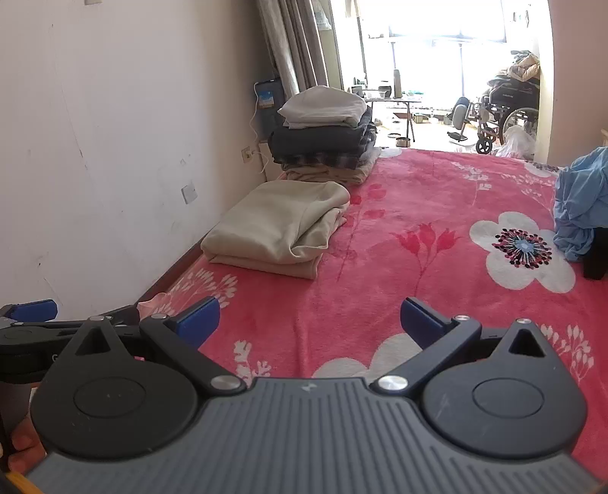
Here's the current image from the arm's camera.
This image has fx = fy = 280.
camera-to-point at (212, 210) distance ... 1.485 meters
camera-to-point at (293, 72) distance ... 1.491 meters
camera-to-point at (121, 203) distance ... 0.971 meters
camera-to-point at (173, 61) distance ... 1.053 meters
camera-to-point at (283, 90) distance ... 1.519 meters
